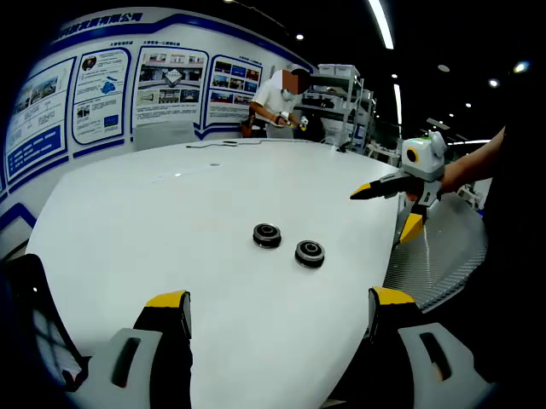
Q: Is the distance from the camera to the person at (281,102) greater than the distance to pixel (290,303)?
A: Yes.
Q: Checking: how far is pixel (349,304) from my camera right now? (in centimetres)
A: It's 18.8 cm away.
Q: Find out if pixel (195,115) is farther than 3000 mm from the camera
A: No.
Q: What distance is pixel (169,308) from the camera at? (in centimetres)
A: Estimated at 7.6 cm.
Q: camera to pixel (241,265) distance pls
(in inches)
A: Around 9.0 in.
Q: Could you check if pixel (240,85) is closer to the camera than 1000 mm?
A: No.
